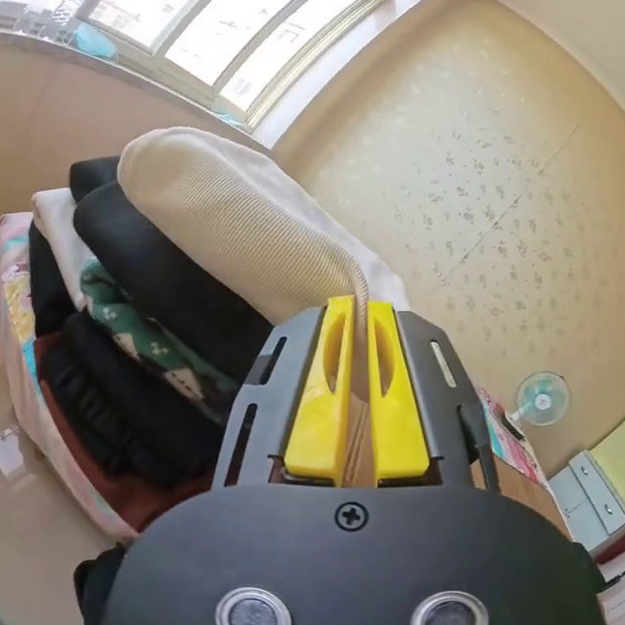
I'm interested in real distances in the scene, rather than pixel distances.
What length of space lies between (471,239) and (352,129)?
1384mm

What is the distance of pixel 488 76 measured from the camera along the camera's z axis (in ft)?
4.813

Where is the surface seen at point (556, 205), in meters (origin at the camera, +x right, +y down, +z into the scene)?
(2.001, -0.907, 1.568)

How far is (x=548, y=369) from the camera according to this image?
1.883 metres

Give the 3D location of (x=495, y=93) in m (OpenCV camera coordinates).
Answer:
(1.456, -1.889, 1.499)

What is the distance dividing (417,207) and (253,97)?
62.76 inches

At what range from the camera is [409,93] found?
1762 mm

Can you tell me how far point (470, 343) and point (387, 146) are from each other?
6.035 feet

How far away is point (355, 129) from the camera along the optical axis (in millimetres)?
2000

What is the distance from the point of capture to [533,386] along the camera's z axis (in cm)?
172.8

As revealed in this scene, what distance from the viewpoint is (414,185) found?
196.4 cm

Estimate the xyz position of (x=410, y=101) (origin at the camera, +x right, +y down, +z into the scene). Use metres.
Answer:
(0.742, -1.784, 1.779)

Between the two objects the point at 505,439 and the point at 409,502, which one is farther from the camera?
the point at 505,439

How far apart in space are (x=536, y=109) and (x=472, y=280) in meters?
1.696

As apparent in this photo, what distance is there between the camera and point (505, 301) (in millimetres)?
1920

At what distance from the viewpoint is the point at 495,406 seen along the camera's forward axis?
1.965 metres

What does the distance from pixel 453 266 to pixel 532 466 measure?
5.602 ft

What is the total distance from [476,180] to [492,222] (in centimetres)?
37.2

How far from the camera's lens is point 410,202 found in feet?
6.583

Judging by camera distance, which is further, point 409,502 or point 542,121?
point 542,121

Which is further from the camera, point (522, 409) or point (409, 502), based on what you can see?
point (522, 409)
